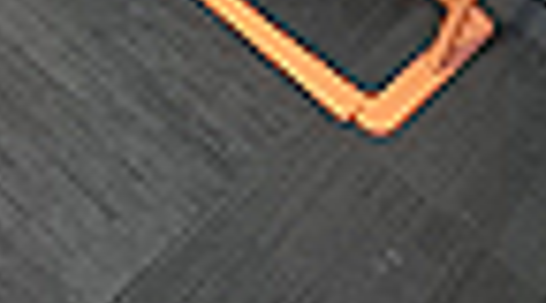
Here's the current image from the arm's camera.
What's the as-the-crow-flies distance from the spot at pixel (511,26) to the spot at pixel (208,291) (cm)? Just about 83.6 centimetres.
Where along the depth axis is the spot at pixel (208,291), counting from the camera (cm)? It's 98.3 centimetres away.
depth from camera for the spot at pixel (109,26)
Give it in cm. The depth is 117.2 centimetres.
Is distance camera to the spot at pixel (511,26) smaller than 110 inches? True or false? true
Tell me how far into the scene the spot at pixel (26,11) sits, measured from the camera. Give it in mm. 1156 millimetres, roughly.
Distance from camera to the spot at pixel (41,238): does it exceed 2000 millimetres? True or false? false
